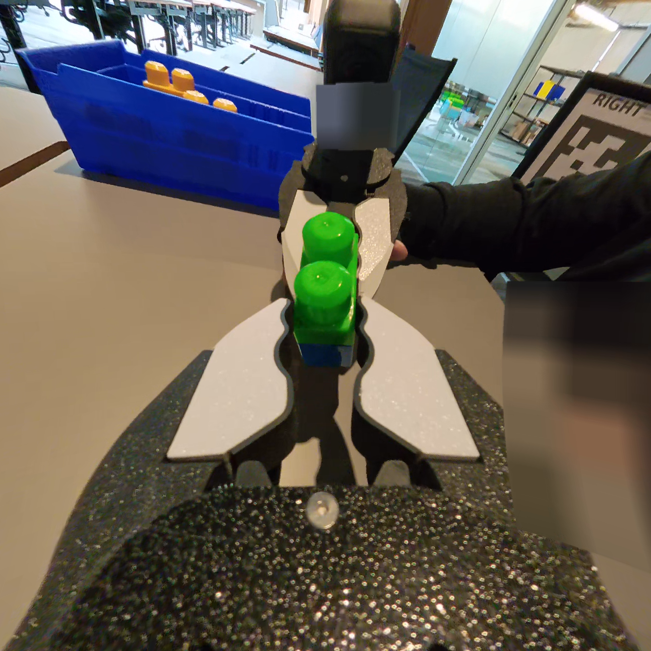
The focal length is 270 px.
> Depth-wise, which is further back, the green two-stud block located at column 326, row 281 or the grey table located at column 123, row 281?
Probably the grey table.
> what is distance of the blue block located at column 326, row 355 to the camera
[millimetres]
Looks like 151 millimetres.
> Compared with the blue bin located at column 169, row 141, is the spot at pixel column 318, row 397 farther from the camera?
No
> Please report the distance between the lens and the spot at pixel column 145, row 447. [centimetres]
About 6.4 centimetres.
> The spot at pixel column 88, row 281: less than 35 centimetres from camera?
Yes
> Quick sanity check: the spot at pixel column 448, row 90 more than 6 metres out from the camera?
No
